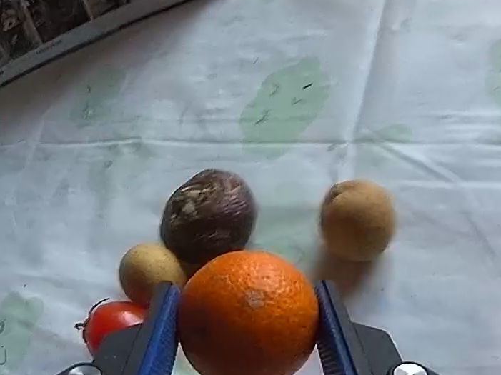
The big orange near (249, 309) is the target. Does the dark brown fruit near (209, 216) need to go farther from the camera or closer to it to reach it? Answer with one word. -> closer
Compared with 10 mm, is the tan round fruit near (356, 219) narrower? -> no
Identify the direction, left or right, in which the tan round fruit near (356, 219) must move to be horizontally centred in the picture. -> left
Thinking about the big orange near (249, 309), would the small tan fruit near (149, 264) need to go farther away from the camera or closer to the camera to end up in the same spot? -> closer
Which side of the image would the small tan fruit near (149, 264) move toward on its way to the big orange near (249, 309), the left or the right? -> right
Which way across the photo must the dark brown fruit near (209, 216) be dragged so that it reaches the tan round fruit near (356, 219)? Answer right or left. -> right
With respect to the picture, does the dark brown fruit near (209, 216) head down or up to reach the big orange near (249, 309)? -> down
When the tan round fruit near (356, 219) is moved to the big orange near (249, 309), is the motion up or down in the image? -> down
